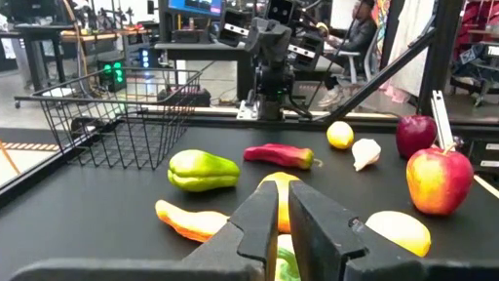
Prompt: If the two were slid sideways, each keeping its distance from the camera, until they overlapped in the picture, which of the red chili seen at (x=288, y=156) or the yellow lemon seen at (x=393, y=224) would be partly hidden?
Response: The red chili.

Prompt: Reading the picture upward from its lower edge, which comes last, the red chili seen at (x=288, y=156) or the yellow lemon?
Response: The red chili.

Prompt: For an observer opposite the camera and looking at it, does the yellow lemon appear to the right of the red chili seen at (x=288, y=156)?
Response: No.

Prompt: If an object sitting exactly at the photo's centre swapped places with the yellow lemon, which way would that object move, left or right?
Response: Right.

